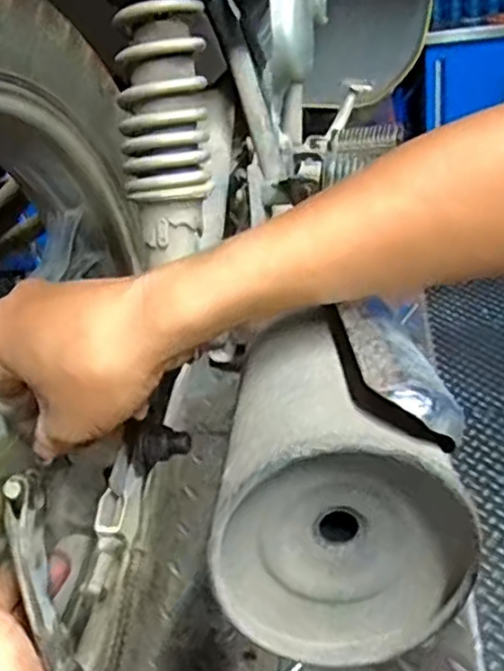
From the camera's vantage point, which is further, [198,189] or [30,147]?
[30,147]

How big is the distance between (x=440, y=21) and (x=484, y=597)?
1704 mm

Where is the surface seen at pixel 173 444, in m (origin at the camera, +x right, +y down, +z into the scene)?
(-0.045, 0.063, 0.410)

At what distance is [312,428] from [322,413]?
1.2 cm

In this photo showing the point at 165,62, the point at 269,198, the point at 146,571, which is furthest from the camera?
the point at 146,571

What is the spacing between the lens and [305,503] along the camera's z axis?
0.28 m

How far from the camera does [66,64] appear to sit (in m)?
0.44

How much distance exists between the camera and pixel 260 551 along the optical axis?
294 millimetres

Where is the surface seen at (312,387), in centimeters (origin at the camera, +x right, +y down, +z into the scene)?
(2.6, 2.2, 30.3)

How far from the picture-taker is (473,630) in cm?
65.6

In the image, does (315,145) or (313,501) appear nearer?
(313,501)

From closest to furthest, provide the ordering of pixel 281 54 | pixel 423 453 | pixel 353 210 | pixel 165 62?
pixel 423 453
pixel 353 210
pixel 165 62
pixel 281 54

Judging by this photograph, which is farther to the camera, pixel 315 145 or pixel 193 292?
pixel 315 145

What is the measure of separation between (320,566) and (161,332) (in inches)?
4.70

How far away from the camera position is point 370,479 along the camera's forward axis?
28.0 cm

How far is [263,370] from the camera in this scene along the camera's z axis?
1.132 ft

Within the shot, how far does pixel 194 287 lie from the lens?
0.30m

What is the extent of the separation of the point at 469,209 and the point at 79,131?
30.0 cm

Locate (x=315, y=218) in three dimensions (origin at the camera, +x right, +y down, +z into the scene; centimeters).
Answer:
(2.8, -5.1, 29.7)

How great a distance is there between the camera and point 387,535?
29.1 cm

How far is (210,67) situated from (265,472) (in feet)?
1.51

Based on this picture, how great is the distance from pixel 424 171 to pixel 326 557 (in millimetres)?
169

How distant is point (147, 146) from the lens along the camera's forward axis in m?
0.38
